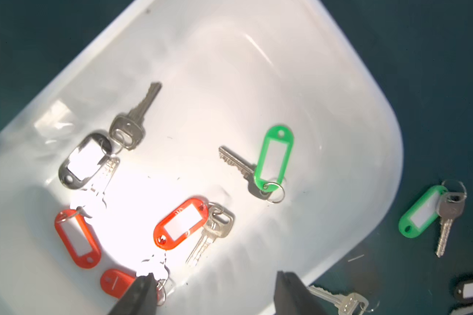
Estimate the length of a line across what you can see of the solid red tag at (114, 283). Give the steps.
True span ≈ 2.1 cm
Endpoints: (109, 295), (121, 271)
Apparent span = √((121 − 109)² + (295 − 271)²) = 27 px
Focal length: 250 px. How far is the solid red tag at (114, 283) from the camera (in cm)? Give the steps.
Distance = focal length × true span ÷ apparent span = 250 × 2.1 ÷ 27 = 19.4 cm
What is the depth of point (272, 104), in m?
0.185
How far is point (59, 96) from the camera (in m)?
0.124
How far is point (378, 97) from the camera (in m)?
0.125
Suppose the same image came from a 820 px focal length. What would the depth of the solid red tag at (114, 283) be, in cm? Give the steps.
Distance = focal length × true span ÷ apparent span = 820 × 2.1 ÷ 27 = 63.8 cm
